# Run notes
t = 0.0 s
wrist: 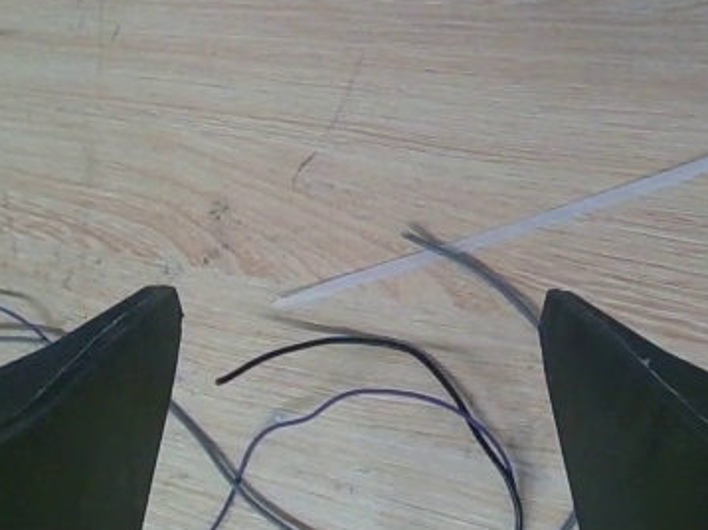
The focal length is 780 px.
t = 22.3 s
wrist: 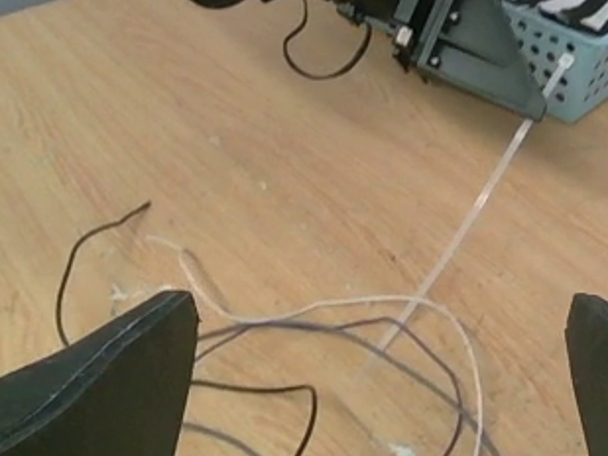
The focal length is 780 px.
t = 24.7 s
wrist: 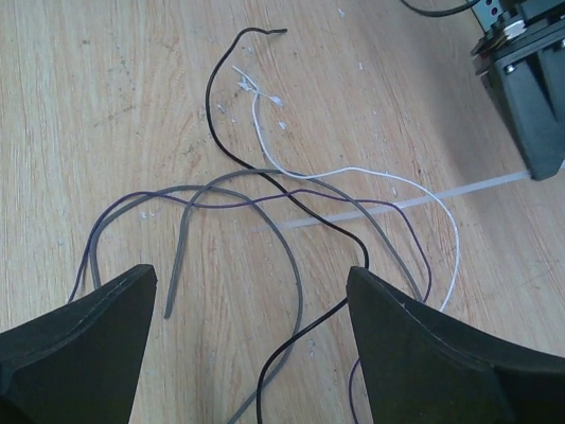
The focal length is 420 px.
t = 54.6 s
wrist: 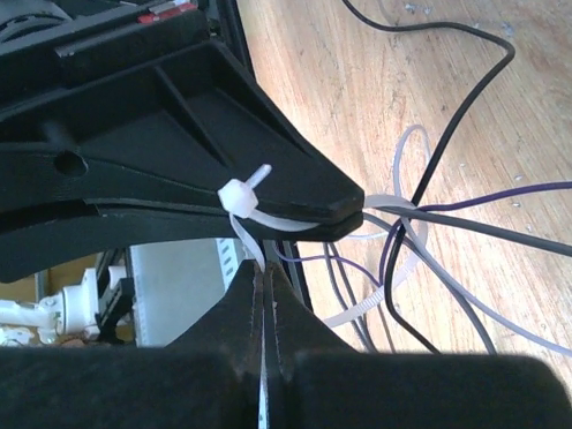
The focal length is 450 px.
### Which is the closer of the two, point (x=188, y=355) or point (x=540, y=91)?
point (x=188, y=355)

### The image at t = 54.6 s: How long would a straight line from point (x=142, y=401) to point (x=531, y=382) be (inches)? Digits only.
1

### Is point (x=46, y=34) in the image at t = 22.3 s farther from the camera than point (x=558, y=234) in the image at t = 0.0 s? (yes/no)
yes

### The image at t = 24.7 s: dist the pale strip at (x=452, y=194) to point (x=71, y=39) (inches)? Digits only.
13

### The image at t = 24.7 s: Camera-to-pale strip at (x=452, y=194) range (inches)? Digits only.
15

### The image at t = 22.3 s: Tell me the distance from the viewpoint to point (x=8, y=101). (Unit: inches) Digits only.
26

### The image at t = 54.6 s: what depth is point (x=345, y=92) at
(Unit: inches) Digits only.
11

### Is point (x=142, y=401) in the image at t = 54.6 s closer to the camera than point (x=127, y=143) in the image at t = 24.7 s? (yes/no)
yes

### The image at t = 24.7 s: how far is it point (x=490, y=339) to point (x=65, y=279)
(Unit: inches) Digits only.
8

